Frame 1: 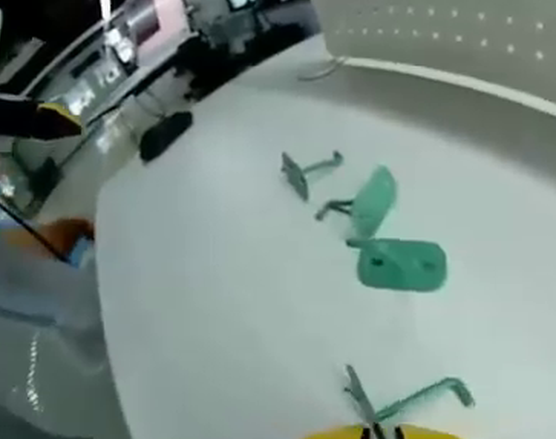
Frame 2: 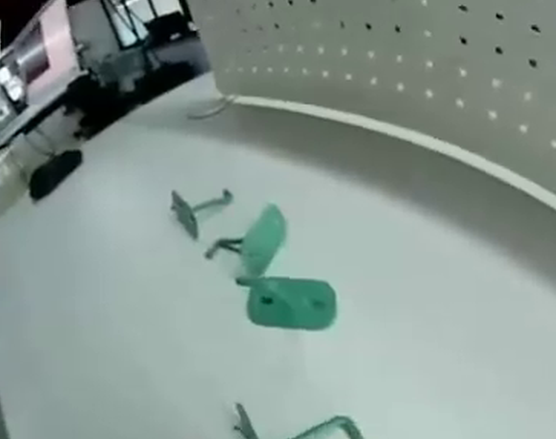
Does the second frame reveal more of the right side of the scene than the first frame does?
yes
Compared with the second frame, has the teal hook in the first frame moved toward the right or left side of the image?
right
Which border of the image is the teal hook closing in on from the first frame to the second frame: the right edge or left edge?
left edge
